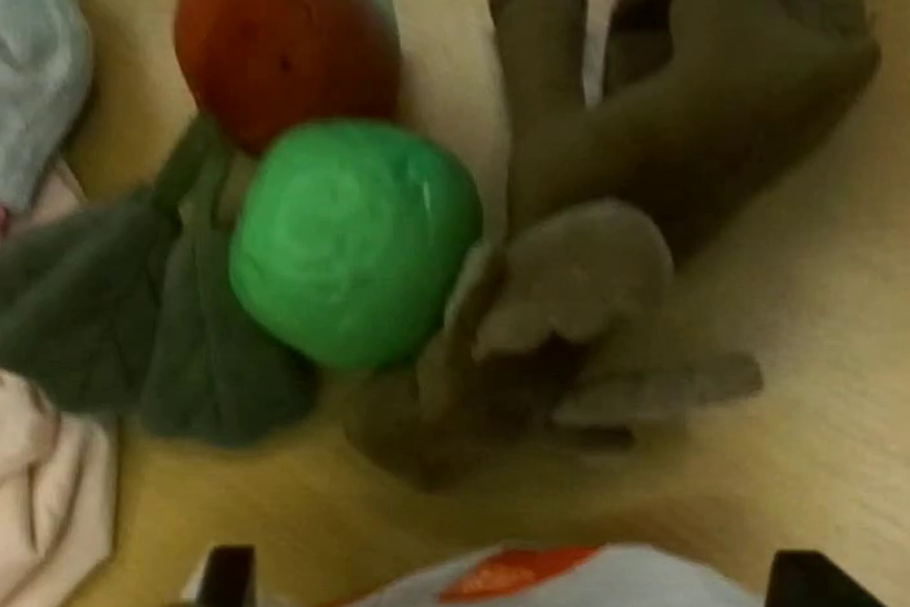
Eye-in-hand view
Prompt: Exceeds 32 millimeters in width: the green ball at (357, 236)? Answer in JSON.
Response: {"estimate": true}

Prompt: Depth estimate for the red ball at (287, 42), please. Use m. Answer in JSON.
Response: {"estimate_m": 0.309}

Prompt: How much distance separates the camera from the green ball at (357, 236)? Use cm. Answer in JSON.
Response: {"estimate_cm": 27.5}

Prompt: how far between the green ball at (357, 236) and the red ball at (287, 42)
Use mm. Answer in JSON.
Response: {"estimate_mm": 81}

